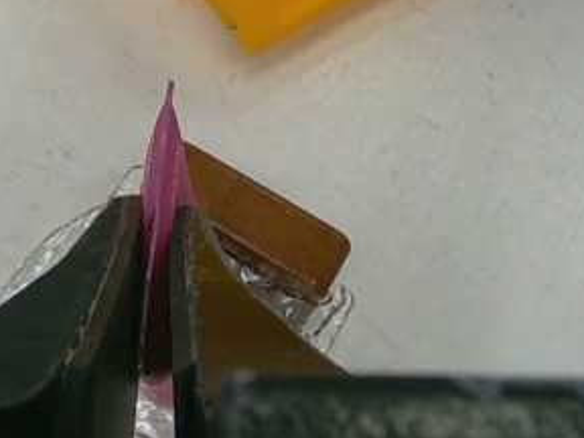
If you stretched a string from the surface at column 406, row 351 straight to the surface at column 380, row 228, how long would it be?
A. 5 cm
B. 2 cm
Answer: A
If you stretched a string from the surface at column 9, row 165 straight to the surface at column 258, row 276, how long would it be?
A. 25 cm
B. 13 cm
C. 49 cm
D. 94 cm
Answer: B
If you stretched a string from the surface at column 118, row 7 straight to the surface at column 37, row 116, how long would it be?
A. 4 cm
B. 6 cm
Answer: B
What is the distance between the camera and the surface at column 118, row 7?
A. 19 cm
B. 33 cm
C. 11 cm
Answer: B
